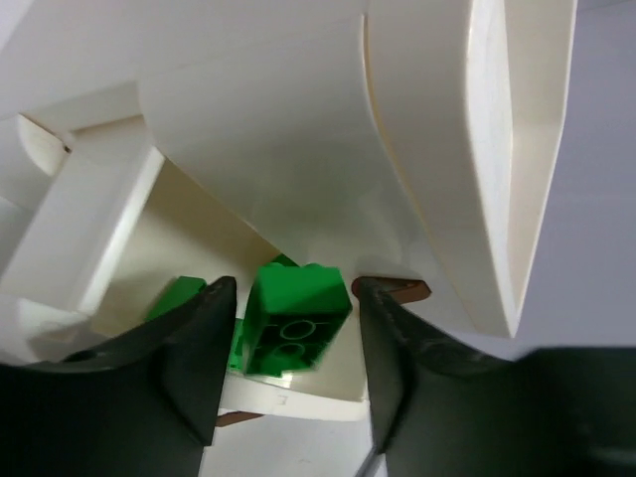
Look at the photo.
Between point x=116, y=147 and point x=183, y=219, the more distant from the lens is point x=183, y=219.
The camera sees point x=162, y=46 at a depth of one hundred twenty millimetres.
Depth-wise, point x=307, y=336 exceeds point x=432, y=158 by forty-one millimetres.
The distance between the lens and point x=382, y=356 is one hundred three millimetres.
Relative to the camera, point x=194, y=367 sits at a depth of one hundred millimetres.
